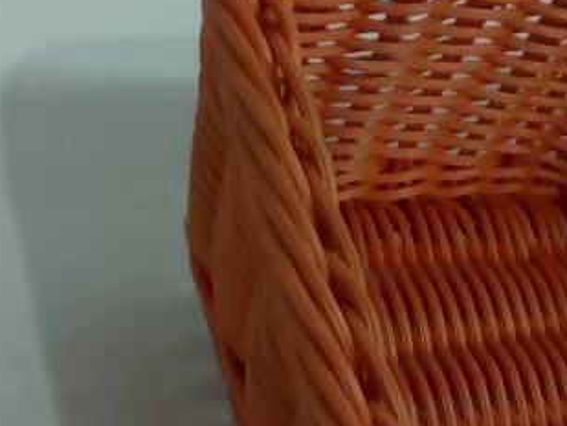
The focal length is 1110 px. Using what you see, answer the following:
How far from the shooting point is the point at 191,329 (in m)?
0.274

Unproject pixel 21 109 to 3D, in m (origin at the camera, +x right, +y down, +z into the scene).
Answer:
(-0.068, -0.027, 0.288)

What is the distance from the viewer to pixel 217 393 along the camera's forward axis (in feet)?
0.875

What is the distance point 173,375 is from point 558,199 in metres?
0.125

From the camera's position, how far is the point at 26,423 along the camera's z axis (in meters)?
0.243

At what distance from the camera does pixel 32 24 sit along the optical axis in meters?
0.305

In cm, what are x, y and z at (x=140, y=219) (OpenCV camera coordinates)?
(-3.7, 0.2, 28.5)

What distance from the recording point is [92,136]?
293 mm

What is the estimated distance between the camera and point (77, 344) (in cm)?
25.9

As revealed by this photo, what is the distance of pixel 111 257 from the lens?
0.276 metres

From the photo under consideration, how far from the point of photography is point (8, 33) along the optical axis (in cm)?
30.0

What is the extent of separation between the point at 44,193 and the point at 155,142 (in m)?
0.037

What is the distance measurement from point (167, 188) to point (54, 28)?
57 mm

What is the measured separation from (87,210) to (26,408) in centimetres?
5.7

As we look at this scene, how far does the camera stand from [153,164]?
0.297 m

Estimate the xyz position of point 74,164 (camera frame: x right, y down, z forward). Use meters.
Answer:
(-0.054, -0.013, 0.286)
